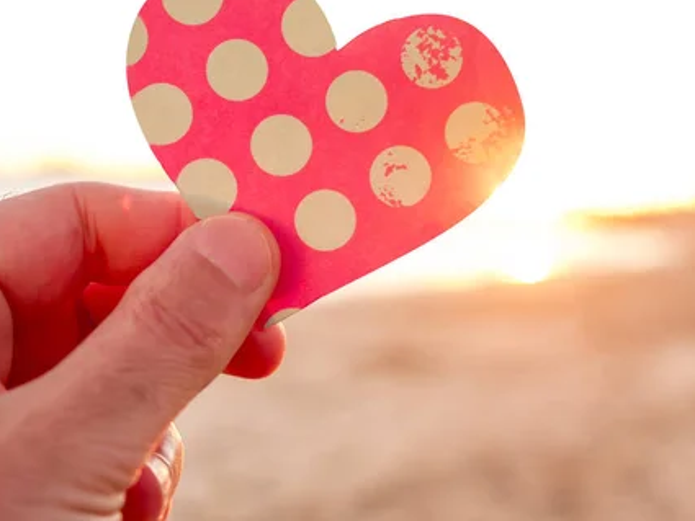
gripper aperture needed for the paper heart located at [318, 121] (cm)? 9.3
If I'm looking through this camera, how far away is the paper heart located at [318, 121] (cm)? 32.4
